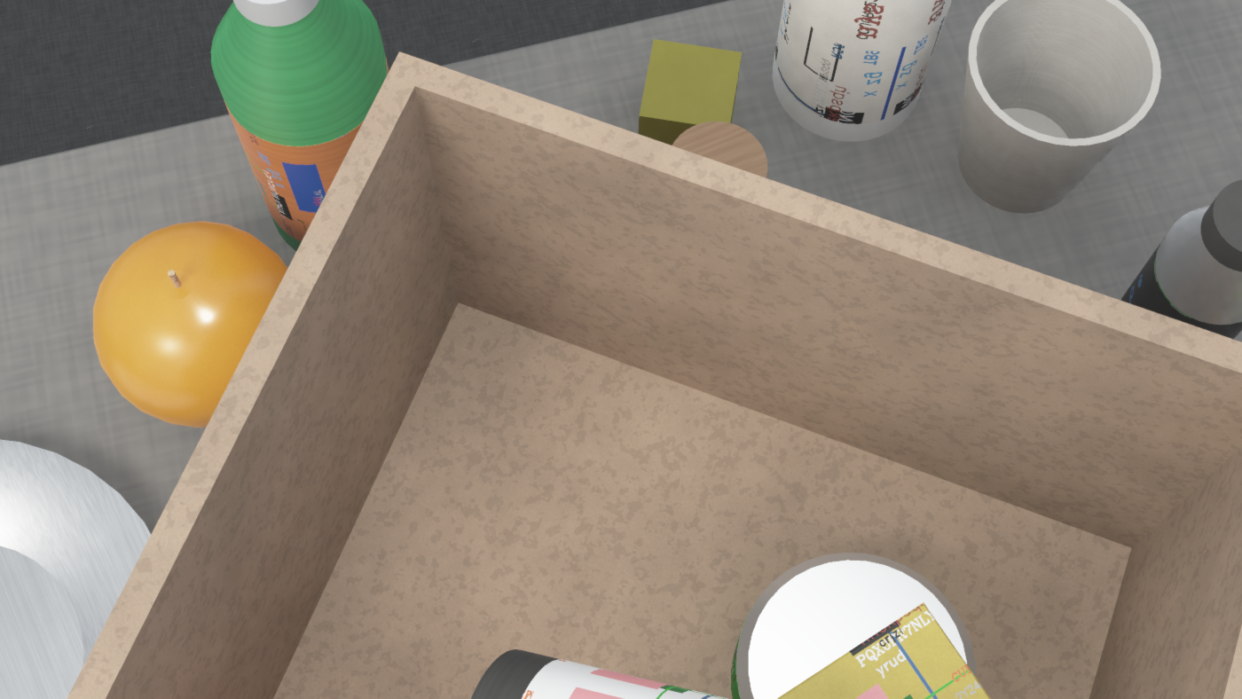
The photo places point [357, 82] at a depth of 0.581 metres.
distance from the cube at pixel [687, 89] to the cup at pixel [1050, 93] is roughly 0.155 metres
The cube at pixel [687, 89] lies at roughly 0.675 metres from the camera.
